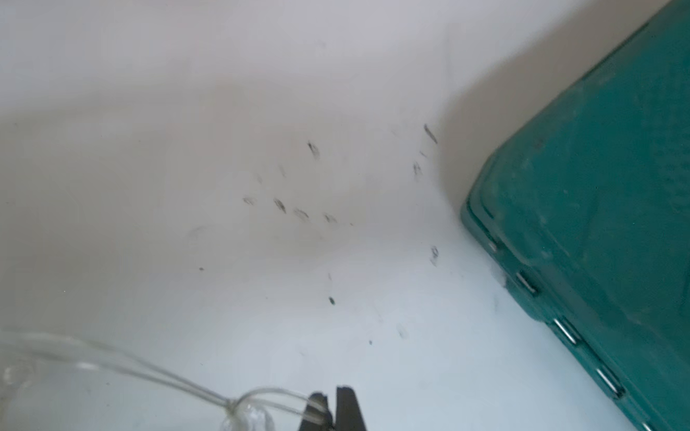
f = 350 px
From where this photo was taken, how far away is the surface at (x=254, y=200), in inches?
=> 8.3 inches.
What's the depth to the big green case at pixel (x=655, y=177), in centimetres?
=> 15.6 centimetres.
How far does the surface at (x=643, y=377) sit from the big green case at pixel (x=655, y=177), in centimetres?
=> 7.6 centimetres.
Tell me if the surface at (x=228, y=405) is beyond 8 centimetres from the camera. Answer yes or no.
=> Yes.
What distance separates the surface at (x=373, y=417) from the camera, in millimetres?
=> 185 millimetres.
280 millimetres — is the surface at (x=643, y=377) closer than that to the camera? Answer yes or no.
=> Yes.
